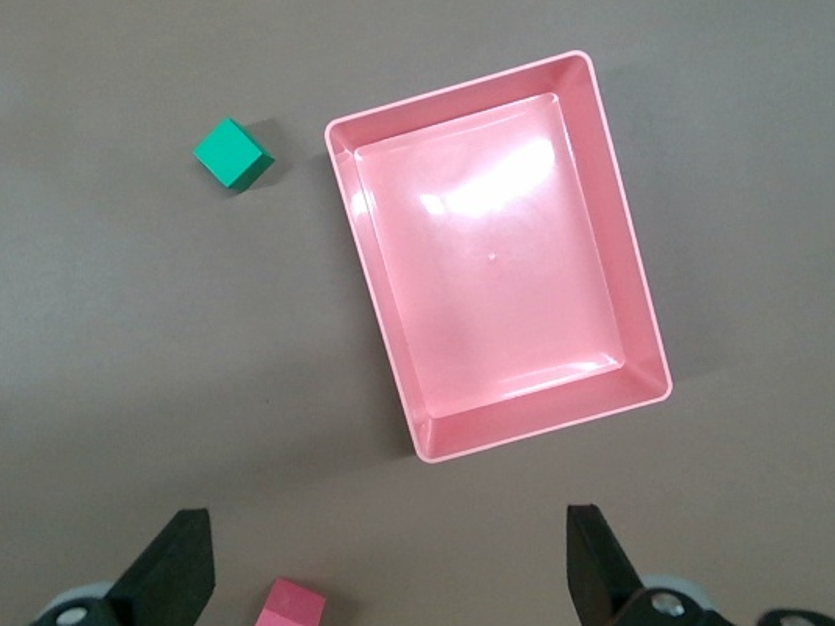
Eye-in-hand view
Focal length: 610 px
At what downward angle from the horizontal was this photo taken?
82°
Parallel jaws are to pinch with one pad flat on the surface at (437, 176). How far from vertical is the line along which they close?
1°
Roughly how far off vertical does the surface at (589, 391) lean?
7°
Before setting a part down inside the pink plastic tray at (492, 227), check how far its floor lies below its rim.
8.9 cm
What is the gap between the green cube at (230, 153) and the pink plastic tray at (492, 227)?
7.2 cm
